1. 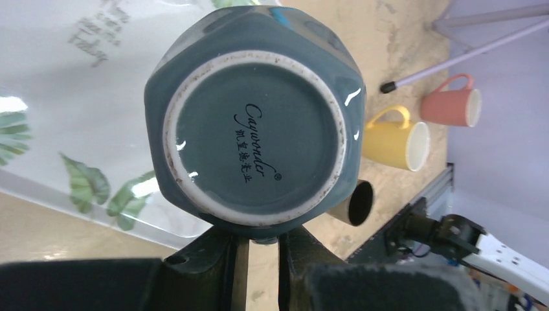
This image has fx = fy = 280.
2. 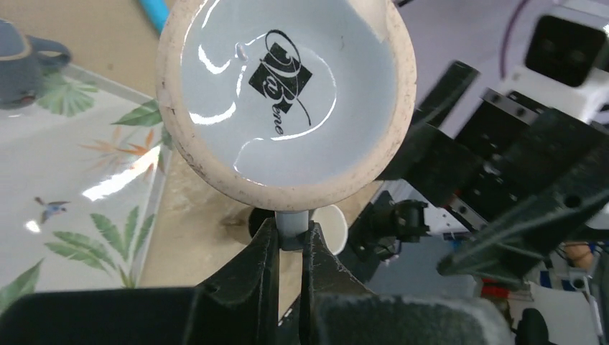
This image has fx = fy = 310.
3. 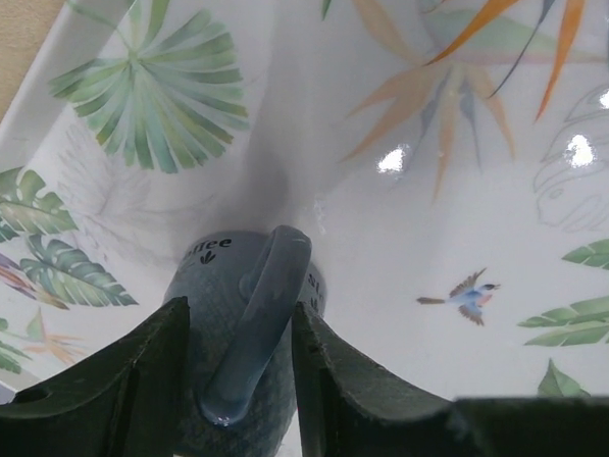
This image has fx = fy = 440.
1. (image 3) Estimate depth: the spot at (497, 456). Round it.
3cm
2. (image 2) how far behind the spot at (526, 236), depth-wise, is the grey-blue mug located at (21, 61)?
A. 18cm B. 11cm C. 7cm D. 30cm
B. 11cm
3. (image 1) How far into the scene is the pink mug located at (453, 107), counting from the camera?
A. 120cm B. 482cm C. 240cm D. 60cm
D. 60cm
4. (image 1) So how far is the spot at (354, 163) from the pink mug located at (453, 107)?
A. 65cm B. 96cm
A. 65cm
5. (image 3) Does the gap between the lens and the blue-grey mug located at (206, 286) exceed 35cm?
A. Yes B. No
B. No
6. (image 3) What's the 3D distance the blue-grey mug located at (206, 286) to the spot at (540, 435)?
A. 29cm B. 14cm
B. 14cm
